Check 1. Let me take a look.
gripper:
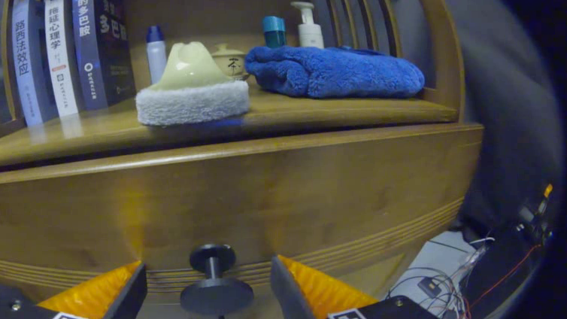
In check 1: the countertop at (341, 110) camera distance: 16.8 cm
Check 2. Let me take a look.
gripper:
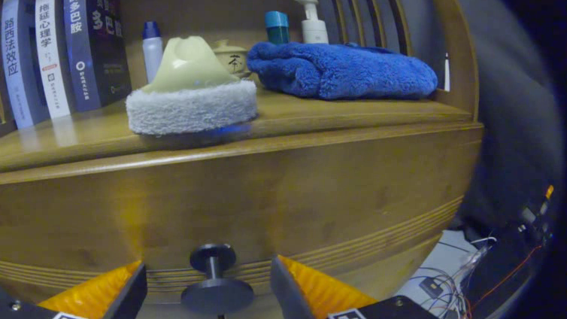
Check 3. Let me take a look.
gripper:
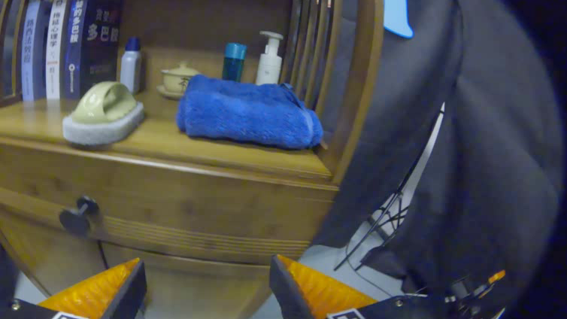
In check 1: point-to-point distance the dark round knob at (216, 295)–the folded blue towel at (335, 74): 20.2 cm
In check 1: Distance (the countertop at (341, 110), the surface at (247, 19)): 40.7 cm
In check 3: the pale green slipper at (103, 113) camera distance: 19.4 cm
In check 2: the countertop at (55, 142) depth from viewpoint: 10.3 cm
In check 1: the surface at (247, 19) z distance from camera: 43.4 cm
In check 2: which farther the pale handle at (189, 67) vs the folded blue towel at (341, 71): the folded blue towel
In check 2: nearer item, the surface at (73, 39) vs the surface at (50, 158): the surface at (50, 158)
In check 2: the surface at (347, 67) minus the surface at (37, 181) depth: 9.6 cm
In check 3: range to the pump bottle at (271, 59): 45.4 cm
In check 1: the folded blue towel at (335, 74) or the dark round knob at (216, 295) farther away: the folded blue towel
